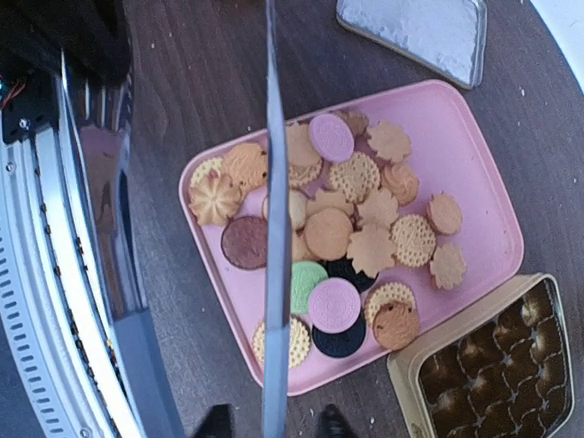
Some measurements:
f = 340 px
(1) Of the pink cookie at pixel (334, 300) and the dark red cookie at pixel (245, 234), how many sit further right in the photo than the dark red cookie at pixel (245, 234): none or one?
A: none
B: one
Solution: B: one
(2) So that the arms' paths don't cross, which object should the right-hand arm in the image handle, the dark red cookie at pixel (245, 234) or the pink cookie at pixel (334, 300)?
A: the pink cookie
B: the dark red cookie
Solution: A: the pink cookie
